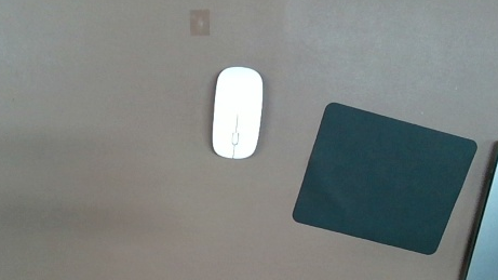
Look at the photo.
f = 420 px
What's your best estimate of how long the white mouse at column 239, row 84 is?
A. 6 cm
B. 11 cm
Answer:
B.
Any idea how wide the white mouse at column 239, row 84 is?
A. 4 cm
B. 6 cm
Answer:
B.
